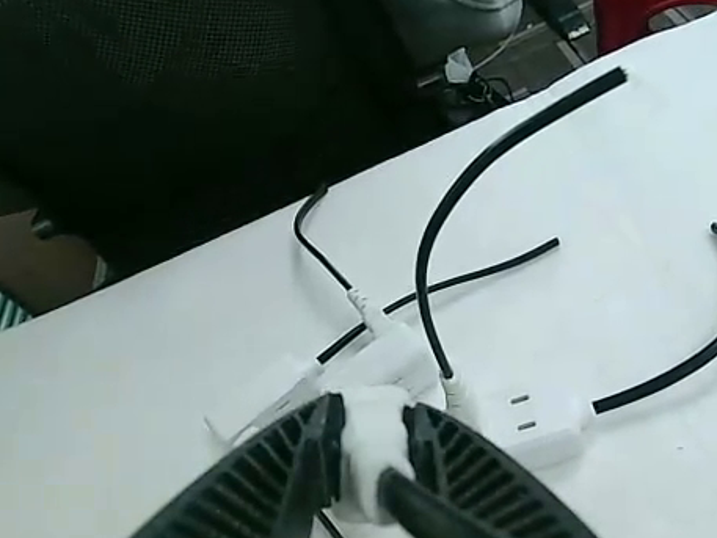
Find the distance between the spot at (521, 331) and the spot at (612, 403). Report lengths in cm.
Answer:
~5.9 cm
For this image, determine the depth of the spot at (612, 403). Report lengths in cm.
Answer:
~26.2 cm
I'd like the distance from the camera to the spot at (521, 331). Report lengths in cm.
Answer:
~31.0 cm
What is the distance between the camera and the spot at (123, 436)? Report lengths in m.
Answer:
~0.375 m
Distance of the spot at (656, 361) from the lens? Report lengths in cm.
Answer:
~27.2 cm
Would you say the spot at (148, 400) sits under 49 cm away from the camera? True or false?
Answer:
True
